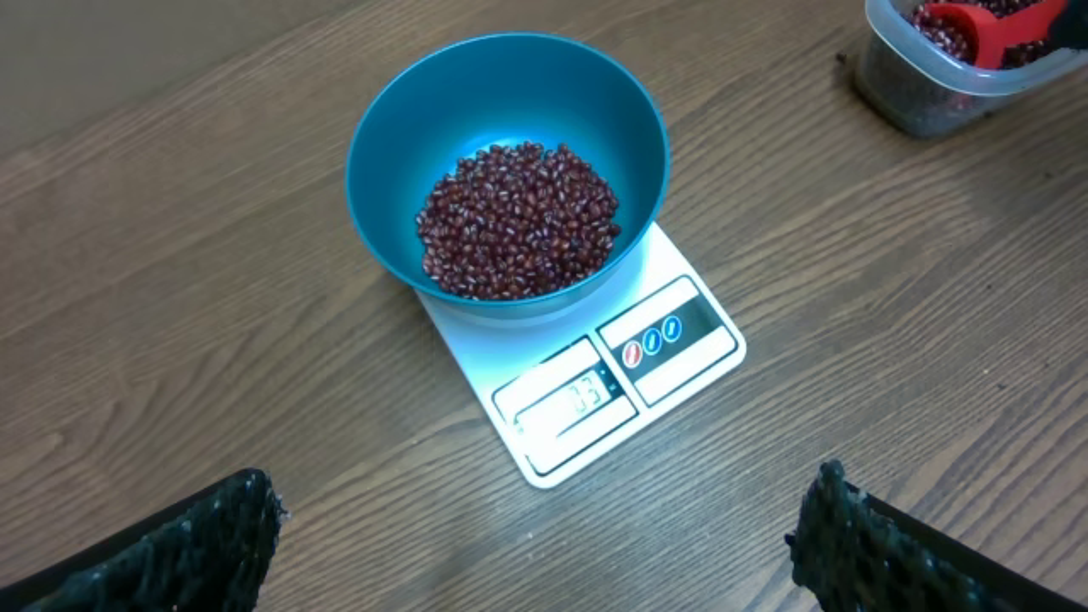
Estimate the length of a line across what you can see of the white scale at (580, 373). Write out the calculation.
Real span ~ 15.1 cm
Opposite edges: (478, 396), (690, 268)
Apparent span = sqrt((690 - 478)**2 + (396 - 268)**2) = 248 px
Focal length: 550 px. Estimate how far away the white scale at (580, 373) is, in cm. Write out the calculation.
Distance from the camera = focal length * real span / apparent span = 550 * 15.1 / 248 = 33.5 cm
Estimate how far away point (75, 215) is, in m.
0.418
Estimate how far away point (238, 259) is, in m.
0.393
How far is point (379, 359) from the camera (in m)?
0.357
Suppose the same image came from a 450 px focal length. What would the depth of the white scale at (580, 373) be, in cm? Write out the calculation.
Distance from the camera = focal length * real span / apparent span = 450 * 15.1 / 248 = 27.4 cm
